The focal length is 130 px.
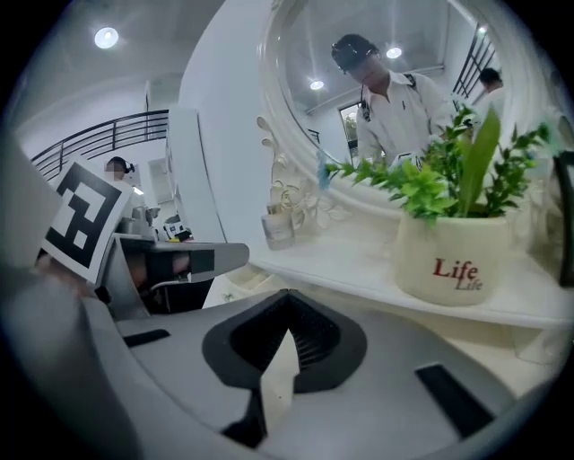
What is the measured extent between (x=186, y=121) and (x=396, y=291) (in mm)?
1535

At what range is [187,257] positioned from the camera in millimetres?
95

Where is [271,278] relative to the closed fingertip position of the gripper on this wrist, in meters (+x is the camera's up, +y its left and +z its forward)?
(-0.041, 0.026, 0.125)

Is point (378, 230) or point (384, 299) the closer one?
point (384, 299)

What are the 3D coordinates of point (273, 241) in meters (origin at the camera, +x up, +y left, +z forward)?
(-0.033, 0.035, 0.284)

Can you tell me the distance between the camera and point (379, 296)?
120mm

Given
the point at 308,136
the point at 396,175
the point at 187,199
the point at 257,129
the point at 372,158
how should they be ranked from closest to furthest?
the point at 396,175 < the point at 372,158 < the point at 308,136 < the point at 257,129 < the point at 187,199

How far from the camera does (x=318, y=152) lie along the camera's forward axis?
0.805 ft

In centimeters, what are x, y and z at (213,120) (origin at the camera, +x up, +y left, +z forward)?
(63.9, 46.8, 64.1)

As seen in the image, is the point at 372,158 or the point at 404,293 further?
the point at 372,158

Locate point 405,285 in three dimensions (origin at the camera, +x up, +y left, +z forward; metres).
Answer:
(-0.060, -0.116, 0.104)

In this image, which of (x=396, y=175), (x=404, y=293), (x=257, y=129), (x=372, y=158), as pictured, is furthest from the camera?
(x=257, y=129)

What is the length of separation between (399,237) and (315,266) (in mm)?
123

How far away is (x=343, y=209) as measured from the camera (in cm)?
24.5

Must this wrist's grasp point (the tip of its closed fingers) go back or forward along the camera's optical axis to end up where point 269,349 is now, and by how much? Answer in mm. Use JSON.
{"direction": "back", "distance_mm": 30}

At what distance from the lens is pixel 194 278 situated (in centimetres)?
9.6

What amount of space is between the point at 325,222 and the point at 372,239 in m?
0.10

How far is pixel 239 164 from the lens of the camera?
21.38 inches

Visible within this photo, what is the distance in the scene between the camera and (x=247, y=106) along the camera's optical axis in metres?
0.38

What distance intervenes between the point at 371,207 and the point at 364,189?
30mm

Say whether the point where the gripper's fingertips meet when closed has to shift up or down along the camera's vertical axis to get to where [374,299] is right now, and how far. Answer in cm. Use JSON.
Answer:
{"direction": "down", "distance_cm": 2.9}

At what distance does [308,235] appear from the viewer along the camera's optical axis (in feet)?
1.04

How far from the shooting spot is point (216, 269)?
10.9cm

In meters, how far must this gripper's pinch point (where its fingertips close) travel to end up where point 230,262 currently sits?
0.05

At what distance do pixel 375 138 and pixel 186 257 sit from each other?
311 mm

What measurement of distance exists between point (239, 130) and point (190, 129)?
854mm

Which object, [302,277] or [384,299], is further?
[302,277]
